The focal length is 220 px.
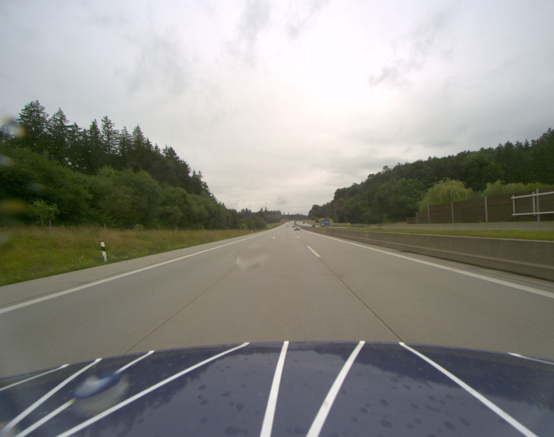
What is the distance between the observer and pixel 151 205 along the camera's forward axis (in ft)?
144

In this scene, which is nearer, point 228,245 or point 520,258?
point 520,258

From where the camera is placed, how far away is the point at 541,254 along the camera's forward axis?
214 inches

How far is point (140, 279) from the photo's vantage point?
8.06 metres

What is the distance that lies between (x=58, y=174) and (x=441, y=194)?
219 ft

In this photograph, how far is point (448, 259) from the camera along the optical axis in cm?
867

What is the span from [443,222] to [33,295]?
46502 millimetres

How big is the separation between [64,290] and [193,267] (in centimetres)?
402

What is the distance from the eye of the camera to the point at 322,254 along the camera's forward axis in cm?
1252

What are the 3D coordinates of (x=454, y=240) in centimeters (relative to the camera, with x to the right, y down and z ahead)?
(696, 87, 842)

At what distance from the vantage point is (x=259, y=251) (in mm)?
15258

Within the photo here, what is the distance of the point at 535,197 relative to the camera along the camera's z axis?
22633mm

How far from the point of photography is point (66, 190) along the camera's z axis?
91.0 feet

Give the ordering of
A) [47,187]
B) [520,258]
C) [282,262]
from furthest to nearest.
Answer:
[47,187] → [282,262] → [520,258]

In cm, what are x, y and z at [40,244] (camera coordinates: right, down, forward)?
(-1501, 168, 1497)

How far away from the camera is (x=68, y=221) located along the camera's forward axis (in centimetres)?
3061

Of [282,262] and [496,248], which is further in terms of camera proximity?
[282,262]

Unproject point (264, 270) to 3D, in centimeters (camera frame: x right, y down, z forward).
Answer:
(-46, 201, 854)

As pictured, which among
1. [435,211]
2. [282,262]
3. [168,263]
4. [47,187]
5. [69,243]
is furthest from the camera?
[435,211]

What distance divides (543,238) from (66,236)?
85.2ft

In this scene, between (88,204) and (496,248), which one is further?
(88,204)

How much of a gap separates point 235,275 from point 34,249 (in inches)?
565

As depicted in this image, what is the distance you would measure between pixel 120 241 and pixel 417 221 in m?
48.9
